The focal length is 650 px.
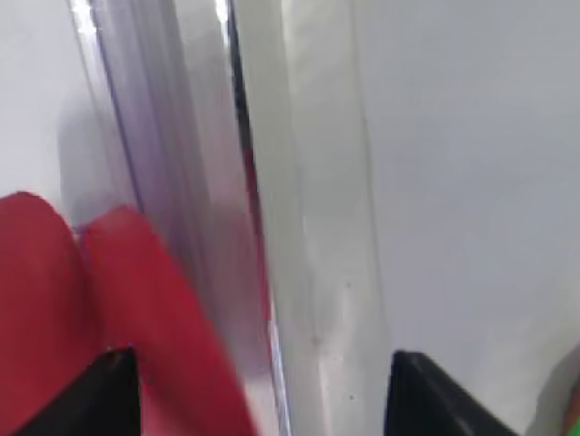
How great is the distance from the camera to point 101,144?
5.98 inches

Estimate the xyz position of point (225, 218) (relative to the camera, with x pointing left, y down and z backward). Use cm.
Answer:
(1.6, 0.0, -16.0)

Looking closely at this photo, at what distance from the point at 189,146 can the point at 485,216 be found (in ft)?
0.238

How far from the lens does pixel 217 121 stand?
15.0 centimetres

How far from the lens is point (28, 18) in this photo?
139 millimetres

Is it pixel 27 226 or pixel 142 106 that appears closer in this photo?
pixel 27 226

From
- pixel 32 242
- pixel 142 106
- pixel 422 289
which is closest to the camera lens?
pixel 32 242

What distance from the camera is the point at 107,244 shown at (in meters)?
0.116

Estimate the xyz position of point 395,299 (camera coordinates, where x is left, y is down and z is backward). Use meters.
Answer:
(-0.027, 0.021, -0.171)

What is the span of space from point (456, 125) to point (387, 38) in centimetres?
2.6

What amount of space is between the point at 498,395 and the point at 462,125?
80 millimetres

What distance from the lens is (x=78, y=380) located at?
0.102 meters

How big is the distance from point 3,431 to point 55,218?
0.050 meters

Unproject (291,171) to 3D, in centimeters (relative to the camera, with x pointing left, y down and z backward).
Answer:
(0.0, -1.1, -15.5)

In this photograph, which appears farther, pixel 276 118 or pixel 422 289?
pixel 422 289

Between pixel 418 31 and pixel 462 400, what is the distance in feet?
0.258

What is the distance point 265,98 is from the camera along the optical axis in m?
0.147

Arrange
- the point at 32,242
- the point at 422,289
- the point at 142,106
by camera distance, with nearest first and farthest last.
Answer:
the point at 32,242, the point at 142,106, the point at 422,289

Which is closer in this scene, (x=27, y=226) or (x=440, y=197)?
(x=27, y=226)

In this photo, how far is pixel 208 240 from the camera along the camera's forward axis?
16.3cm

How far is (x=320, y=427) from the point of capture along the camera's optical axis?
19.0 centimetres

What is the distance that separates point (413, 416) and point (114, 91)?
94 mm

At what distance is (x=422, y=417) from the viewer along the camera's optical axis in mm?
97
